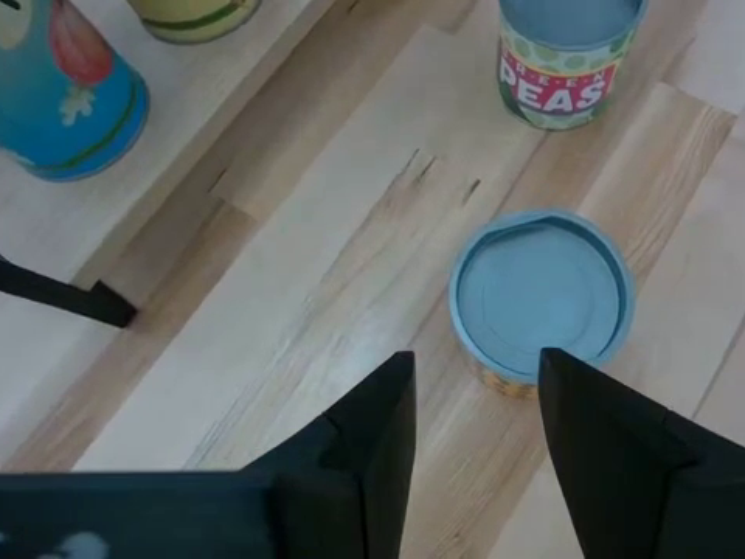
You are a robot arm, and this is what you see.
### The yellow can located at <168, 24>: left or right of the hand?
left

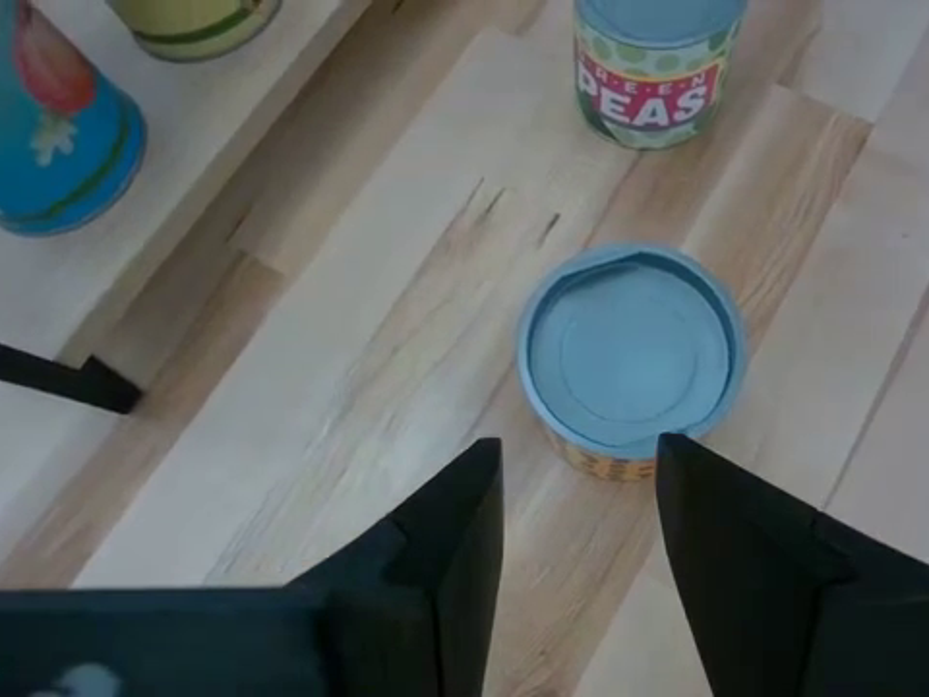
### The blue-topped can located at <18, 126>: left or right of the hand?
left

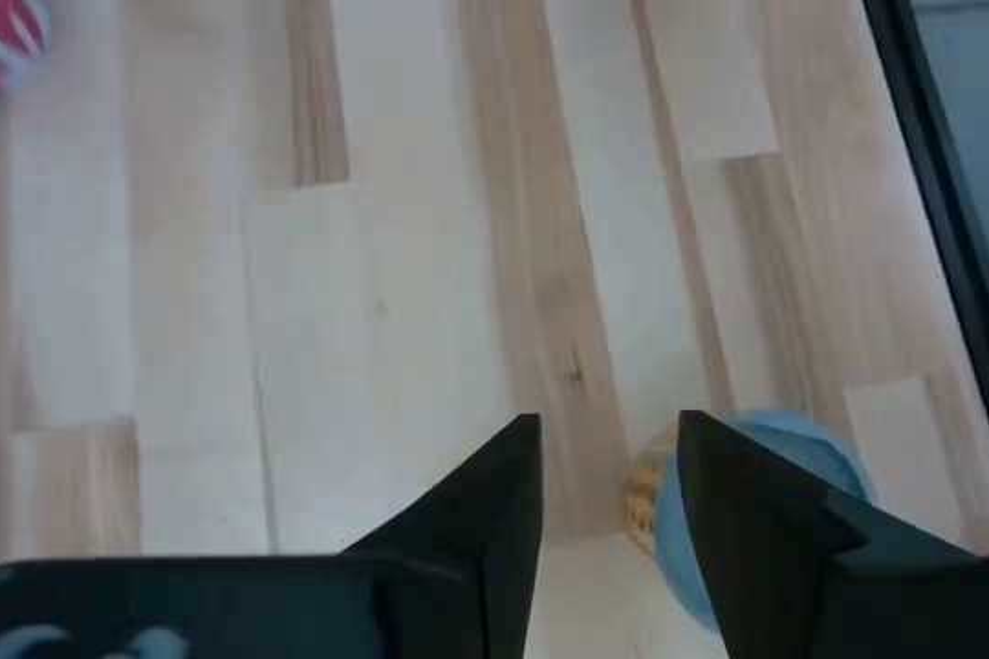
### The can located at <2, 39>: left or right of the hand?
left

